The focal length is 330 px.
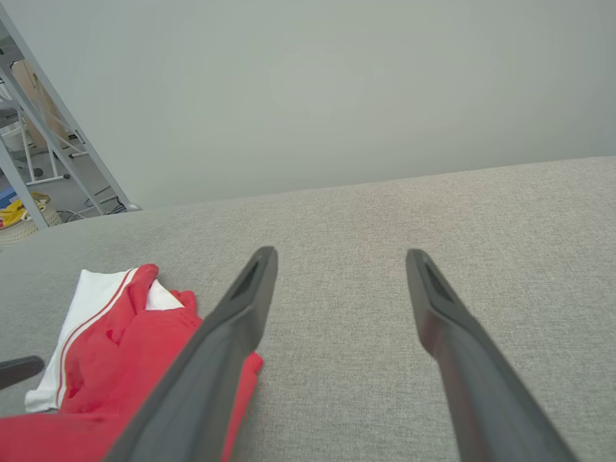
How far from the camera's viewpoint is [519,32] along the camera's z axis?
1.487 ft

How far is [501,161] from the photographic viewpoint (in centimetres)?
58.1

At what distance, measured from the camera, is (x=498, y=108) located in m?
0.527

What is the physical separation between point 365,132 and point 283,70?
18.6cm

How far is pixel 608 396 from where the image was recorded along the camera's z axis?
0.171 meters

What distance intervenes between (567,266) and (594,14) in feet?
1.413

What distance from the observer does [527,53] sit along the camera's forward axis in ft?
1.536

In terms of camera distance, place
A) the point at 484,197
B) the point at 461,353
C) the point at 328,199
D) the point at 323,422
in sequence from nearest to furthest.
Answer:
1. the point at 461,353
2. the point at 323,422
3. the point at 484,197
4. the point at 328,199

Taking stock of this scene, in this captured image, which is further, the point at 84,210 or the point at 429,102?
the point at 84,210

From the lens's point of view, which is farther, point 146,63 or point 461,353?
point 146,63

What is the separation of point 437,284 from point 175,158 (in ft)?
2.522

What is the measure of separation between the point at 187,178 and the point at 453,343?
0.796m

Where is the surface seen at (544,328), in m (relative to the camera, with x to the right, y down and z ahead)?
(0.163, 0.068, 0.211)

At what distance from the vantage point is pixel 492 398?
0.198 ft

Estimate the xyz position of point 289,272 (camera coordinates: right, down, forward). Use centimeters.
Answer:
(-1.7, 4.1, 31.9)

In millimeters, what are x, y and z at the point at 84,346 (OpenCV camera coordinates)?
(-176, 92, 264)

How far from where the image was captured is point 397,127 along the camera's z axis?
0.590 m

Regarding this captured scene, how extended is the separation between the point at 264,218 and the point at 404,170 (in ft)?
1.139

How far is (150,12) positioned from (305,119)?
322mm

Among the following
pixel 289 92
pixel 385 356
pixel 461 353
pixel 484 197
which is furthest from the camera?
pixel 289 92

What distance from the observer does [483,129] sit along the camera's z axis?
554 mm

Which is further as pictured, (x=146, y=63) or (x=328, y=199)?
(x=146, y=63)

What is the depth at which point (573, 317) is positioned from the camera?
0.212 metres
